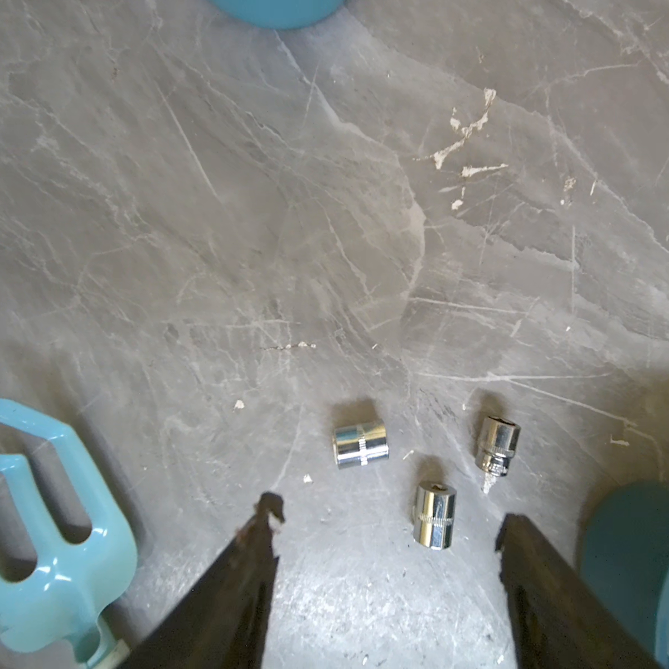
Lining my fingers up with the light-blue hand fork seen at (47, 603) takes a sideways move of 0.15 metres left.
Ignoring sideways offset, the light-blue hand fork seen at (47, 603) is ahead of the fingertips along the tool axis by 0.03 metres.
